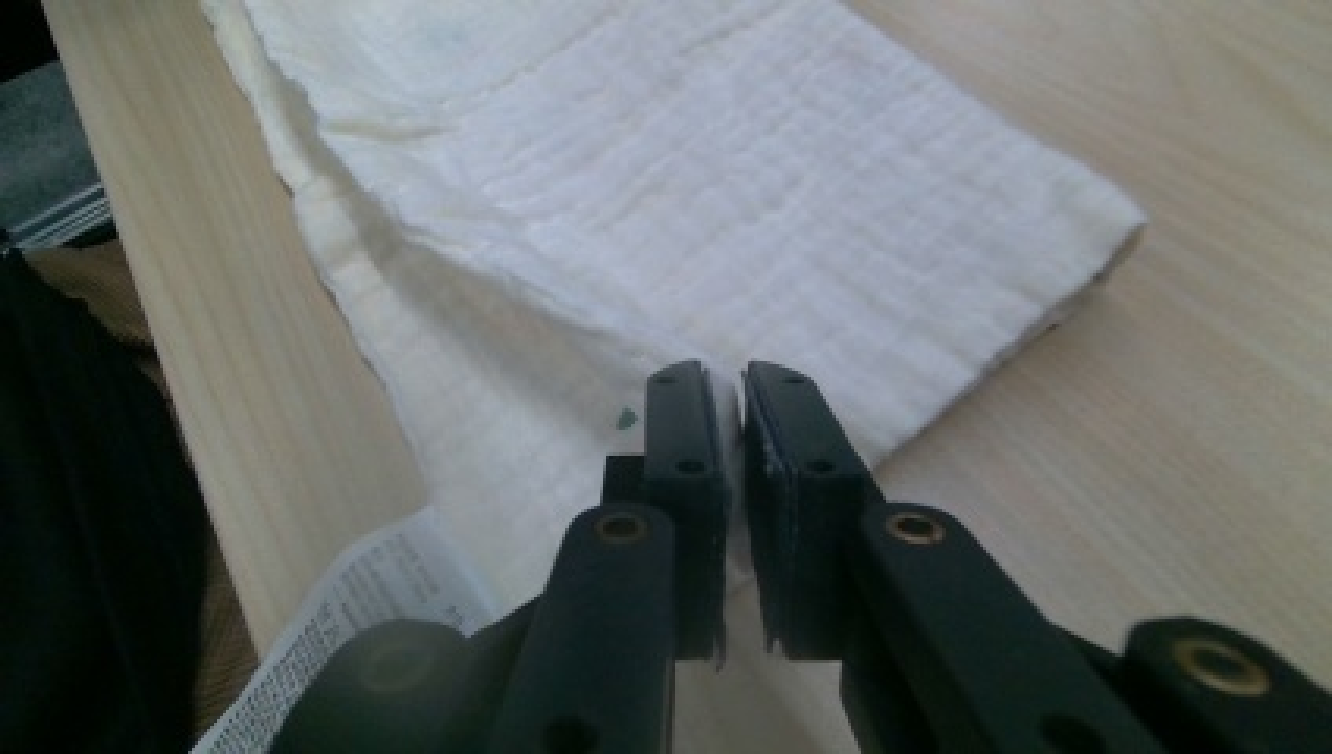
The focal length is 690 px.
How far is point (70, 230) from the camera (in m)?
1.151
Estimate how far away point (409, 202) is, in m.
0.164
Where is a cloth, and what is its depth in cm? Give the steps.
Location: (708, 174)
Edges: (344, 309), (944, 76)
Size in the image = √((944 - 344)² + (309 - 76)²) = 644 px
True size ≈ 15.4 cm
Depth = focal length · true size / size in the image = 690 · 15.4 / 644 = 16.5 cm
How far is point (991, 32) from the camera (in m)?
0.180
